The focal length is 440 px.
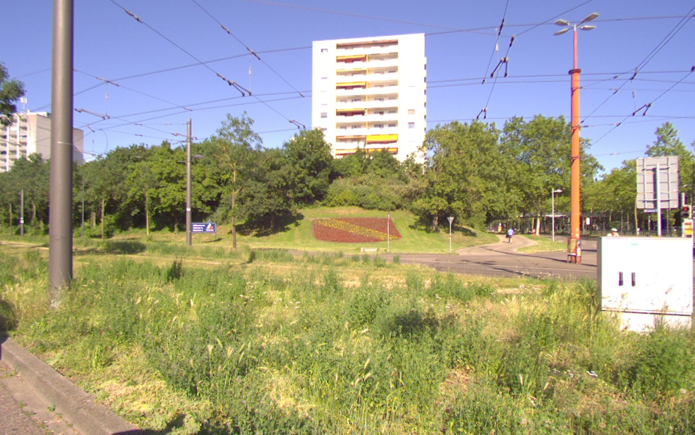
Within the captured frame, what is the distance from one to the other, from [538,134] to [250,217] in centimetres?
4765

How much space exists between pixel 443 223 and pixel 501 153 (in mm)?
27362

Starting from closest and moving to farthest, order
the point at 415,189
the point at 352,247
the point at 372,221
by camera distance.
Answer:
the point at 352,247 < the point at 372,221 < the point at 415,189

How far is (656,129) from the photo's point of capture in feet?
182

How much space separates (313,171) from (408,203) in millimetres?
12183

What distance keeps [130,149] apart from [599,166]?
233ft

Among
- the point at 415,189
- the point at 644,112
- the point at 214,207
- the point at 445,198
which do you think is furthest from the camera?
the point at 214,207

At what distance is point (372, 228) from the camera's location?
4793 cm

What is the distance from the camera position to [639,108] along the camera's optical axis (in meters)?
14.6

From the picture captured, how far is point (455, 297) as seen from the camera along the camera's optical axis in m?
8.87

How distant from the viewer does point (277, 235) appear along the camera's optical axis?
153ft

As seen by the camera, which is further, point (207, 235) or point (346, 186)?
point (346, 186)

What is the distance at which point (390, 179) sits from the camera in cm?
5937

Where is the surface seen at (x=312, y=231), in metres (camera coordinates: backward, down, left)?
(-47.52, 1.43, 3.74)

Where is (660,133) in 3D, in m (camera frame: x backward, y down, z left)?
(-55.37, -9.98, -38.29)

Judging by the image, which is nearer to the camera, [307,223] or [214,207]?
[307,223]

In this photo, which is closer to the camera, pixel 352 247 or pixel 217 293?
pixel 217 293

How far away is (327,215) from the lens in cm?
5212

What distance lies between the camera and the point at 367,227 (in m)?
48.1

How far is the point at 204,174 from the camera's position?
55053 millimetres

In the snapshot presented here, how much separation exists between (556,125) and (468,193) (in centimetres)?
3161

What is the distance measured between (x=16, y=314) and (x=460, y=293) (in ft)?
24.4

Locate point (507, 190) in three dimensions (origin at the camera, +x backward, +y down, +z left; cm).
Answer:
(-8041, -462, -2874)
